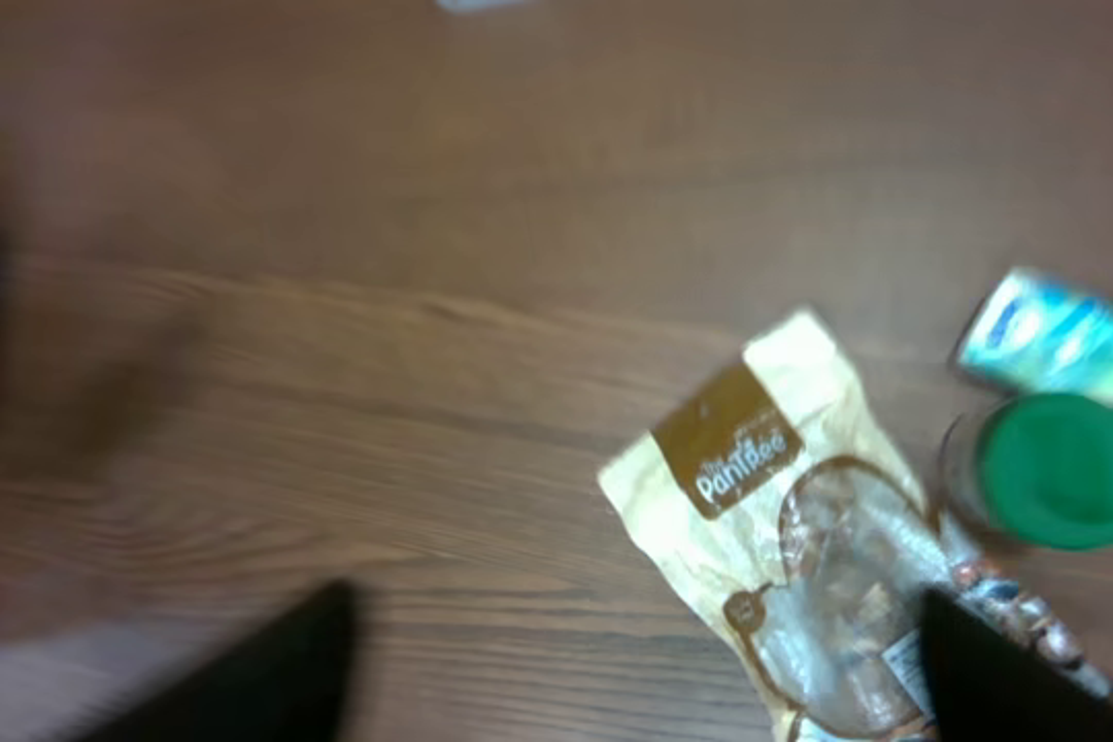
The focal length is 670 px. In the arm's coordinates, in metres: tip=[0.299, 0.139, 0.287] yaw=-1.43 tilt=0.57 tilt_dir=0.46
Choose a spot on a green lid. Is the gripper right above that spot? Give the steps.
Green lid: at (1064, 470)
Spot straight below the gripper: (749, 490)
Offset right in the image ≈ 0.132 m
Offset up in the image ≈ 0.015 m
Image right, in the arm's axes = (cos(yaw), sin(yaw)) = (cos(-1.43), sin(-1.43)) = (0.140, -0.990)
Image up, in the arm's axes = (-sin(yaw), cos(yaw)) = (0.990, 0.140)
Move = offset right * image right + offset up * image up = 0.132 * (0.140, -0.990) + 0.015 * (0.990, 0.140) = (0.033, -0.129) m
Goal = tip + move = (0.299, 0.139) + (0.033, -0.129) = (0.332, 0.010) m
Length of the move = sqrt(0.033^2 + (-0.129)^2) = 0.133 m
Lined up (within 0.02 m)? 0.133 >= 0.02, so no
